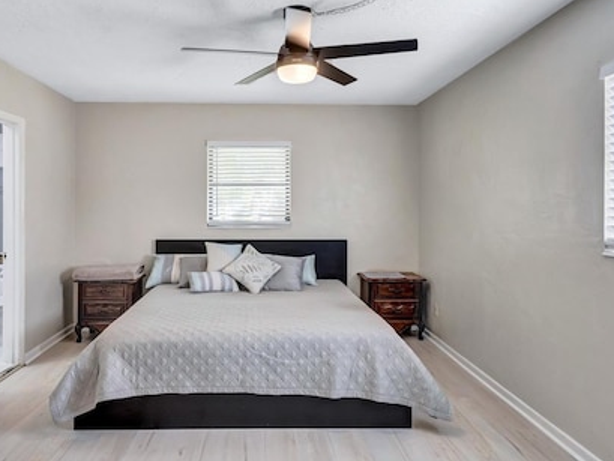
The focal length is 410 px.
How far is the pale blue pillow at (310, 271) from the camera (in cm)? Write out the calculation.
Opposite edges: (308, 254), (310, 285)
Actual size ≈ 32.1 cm
Apparent size = √((310 - 308)² + (285 - 254)²) = 31 px
Depth = focal length × actual size / apparent size = 410 × 32.1 / 31 = 424.5 cm
